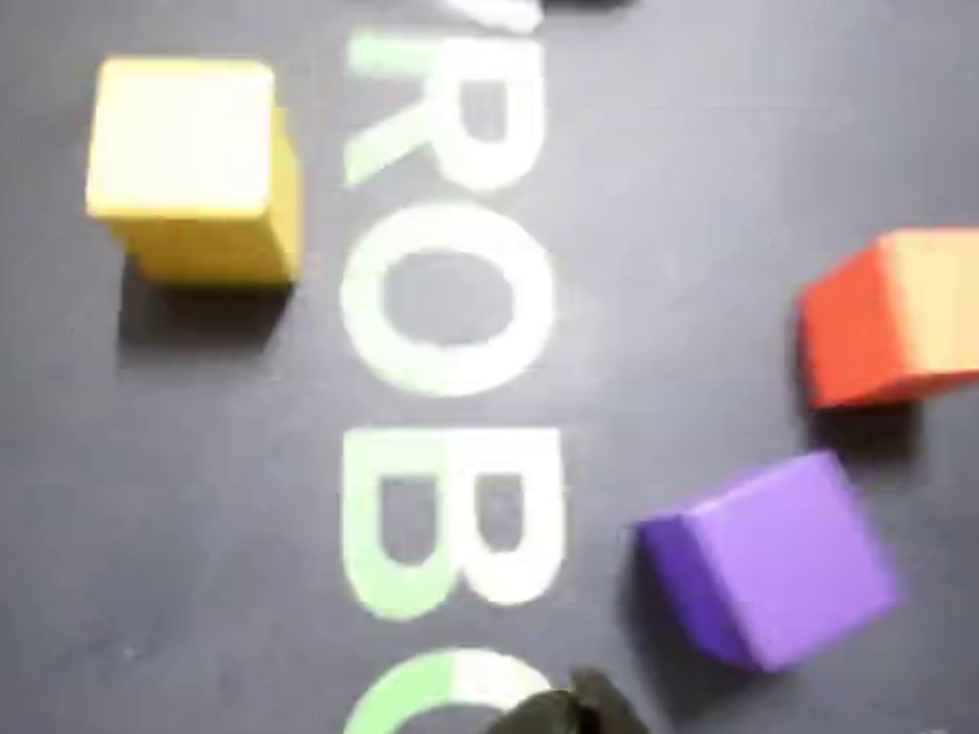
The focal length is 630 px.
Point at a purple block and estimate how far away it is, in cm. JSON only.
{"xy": [776, 556], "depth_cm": 9.6}
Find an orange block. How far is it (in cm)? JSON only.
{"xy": [918, 315], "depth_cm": 10.5}
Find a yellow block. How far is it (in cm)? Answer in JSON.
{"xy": [187, 168], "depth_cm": 8.6}
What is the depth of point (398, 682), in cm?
10.5
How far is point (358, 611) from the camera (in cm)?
10.6
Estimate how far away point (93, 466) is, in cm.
10.1
